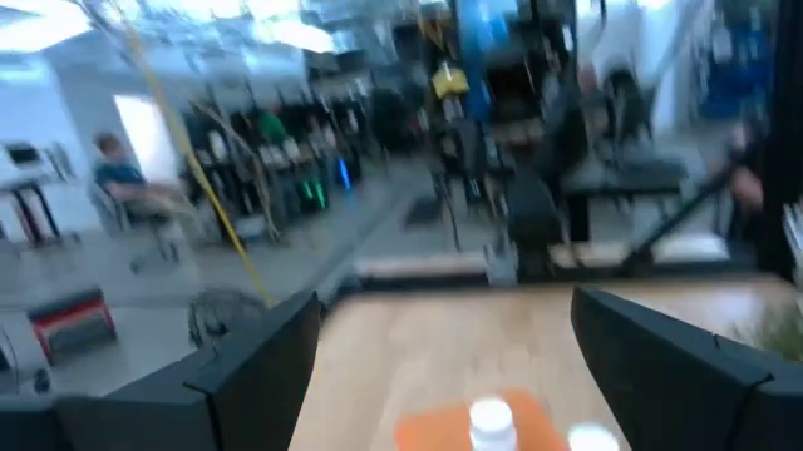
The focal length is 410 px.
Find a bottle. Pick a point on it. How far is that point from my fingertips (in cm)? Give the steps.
Where the fingertips would meet: at (442, 301), depth: about 11.0 cm
Bottle: at (492, 434), depth: about 33.6 cm
Ahead = object depth - fingertip depth = 33.6 - 11.0 = 22.6 cm
Right of the fingertips: about 6.3 cm
Down from the fingertips: about 15.1 cm
Total distance = sqrt(ahead^2 + right^2 + down^2) = sqrt(22.6^2 + 6.3^2 + 15.1^2) = 27.9 cm
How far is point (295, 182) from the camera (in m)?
4.822
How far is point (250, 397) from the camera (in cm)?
6.9
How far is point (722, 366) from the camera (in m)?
0.063
